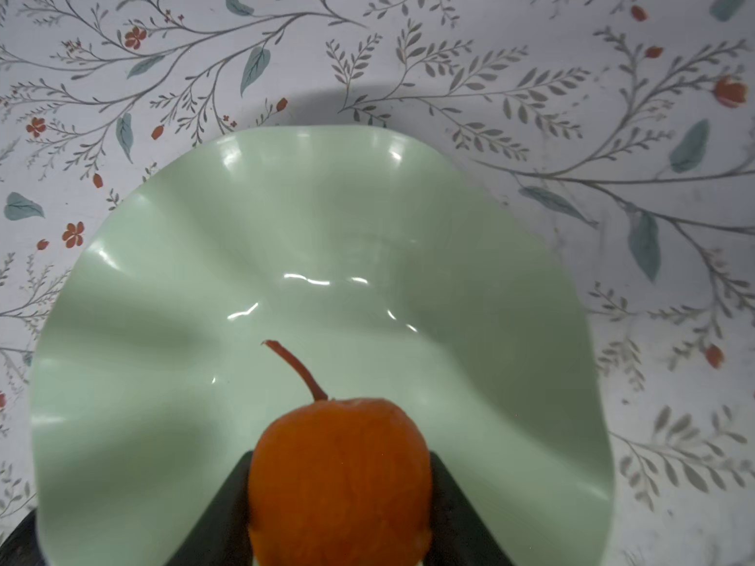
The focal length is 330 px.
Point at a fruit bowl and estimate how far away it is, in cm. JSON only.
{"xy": [324, 239], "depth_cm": 16.5}
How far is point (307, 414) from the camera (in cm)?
7.9
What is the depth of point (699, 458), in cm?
15.9
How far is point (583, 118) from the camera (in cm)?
18.1
